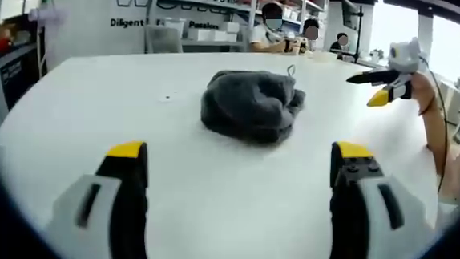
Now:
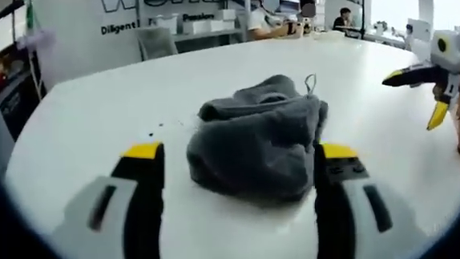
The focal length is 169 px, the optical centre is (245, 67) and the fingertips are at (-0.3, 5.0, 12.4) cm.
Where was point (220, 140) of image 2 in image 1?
[228, 81]
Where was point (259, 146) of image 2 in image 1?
[251, 88]
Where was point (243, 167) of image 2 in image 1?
[241, 101]
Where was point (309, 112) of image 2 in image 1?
[285, 81]
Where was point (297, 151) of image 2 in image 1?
[276, 101]
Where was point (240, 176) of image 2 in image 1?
[238, 109]
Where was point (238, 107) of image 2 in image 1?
[240, 72]
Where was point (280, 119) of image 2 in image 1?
[266, 78]
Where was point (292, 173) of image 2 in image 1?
[271, 108]
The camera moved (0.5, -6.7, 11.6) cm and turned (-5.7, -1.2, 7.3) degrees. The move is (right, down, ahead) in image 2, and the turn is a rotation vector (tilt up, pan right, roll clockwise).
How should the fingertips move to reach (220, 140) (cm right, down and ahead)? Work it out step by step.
Same point in image 1: (228, 81)
Lens distortion: small
Corrected for the turn = (228, 81) rotated by (5.7, 1.2, -7.3) degrees = (232, 66)
Shift in y = 66 − 140 = -74 px
Pixels from centre = 66 − 67 = -1 px
Depth = (focal length × move down − pixels from centre × move ahead) / shift = (169 × (-6.7) − (-1) × 11.6) / (-74) = (-1132.3 − (-11.6)) / (-74) = -1120.7 / (-74) = 15.1 cm
Right of the camera ≈ -2.4 cm
Down from the camera ≈ 7.1 cm
Offset = (right, down, depth) − fingertips = (-2.4, 7.1, 15.1) − (-0.3, 5.0, 12.4) = (-2.1, 2.1, 2.7) cm
Between the fingers? no
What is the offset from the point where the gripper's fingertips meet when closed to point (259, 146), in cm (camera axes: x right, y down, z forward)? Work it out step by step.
Same point in image 1: (251, 88)
Lens distortion: too large to triangulate
Depth ≈ 14.1 cm
Right of the camera ≈ 1.2 cm
Down from the camera ≈ 7.2 cm
Offset = (right, down, depth) − fingertips = (1.2, 7.2, 14.1) − (-0.3, 5.0, 12.4) = (1.5, 2.2, 1.7) cm
Between the fingers? no
